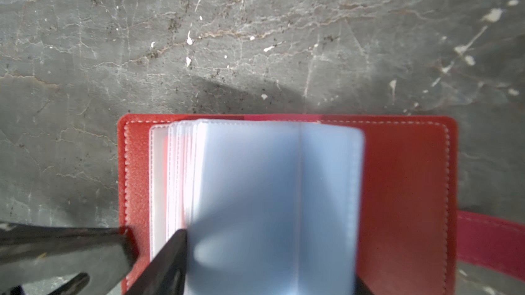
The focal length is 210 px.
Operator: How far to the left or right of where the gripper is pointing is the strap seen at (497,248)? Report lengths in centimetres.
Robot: 10.7 to the right
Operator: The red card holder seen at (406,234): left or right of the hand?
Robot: right
